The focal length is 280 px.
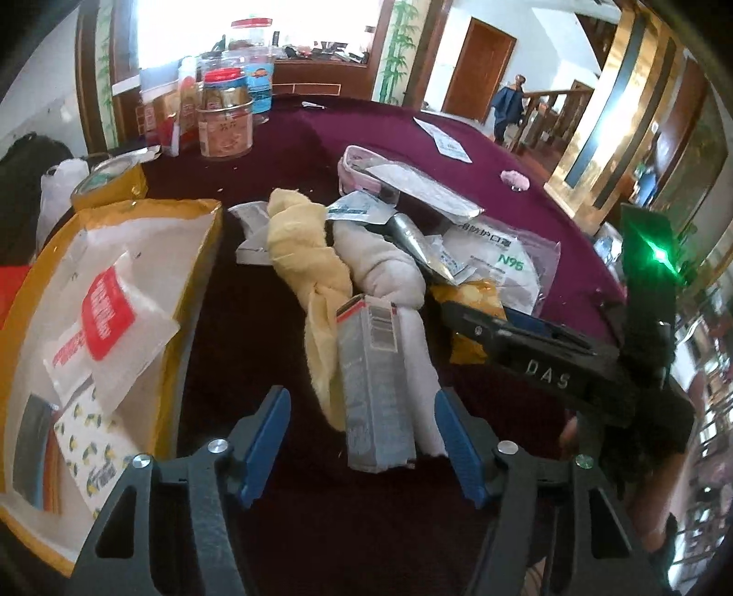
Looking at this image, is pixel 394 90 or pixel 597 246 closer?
pixel 394 90

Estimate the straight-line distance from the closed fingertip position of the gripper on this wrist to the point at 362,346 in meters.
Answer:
0.024

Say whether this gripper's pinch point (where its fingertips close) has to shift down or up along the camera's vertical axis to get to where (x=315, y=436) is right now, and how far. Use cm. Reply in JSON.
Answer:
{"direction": "down", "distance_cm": 3.5}

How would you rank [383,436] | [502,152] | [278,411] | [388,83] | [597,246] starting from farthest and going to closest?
[597,246] > [388,83] > [502,152] > [383,436] > [278,411]

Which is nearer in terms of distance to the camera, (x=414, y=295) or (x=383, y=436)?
(x=383, y=436)

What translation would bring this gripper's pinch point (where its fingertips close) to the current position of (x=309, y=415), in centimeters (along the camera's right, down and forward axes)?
(-3.1, 2.4, 2.7)

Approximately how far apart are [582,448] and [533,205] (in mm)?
448

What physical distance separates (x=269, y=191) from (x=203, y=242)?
0.144 meters

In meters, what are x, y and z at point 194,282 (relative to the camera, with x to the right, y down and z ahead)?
(-0.109, -0.022, 0.160)

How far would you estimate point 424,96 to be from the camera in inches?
39.37

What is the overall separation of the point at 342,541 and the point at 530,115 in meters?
3.801

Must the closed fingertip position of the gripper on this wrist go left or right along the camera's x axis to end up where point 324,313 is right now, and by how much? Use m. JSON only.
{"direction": "left", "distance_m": 0.023}

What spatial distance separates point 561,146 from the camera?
2.179 meters

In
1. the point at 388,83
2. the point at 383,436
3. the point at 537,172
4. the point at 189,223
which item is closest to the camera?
the point at 383,436

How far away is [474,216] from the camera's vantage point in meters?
0.279

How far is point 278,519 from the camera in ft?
0.387

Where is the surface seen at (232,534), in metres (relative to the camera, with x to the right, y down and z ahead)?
(-0.029, 0.049, 0.044)

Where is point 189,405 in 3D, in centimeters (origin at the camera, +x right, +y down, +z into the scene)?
(-10.5, 5.4, 14.3)

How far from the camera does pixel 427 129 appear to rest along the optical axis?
53.6 centimetres

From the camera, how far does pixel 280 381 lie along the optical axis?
6.54 inches

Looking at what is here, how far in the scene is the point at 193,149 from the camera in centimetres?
32.7

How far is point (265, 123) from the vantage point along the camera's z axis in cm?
41.6

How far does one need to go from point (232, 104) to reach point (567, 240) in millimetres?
551

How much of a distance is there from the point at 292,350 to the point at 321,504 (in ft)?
0.324

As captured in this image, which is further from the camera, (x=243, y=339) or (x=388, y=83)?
(x=388, y=83)

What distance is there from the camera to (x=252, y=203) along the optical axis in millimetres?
224

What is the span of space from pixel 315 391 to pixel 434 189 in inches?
9.81
